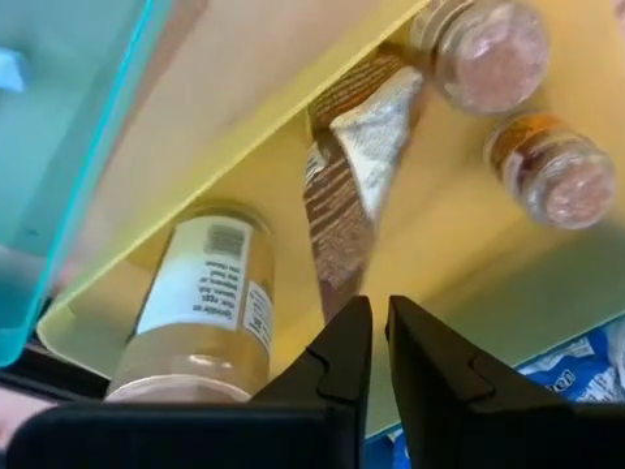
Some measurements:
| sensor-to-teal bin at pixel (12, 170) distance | 220 millimetres |
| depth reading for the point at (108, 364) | 218 millimetres |
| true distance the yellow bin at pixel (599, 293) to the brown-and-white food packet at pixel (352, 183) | 166 millimetres |
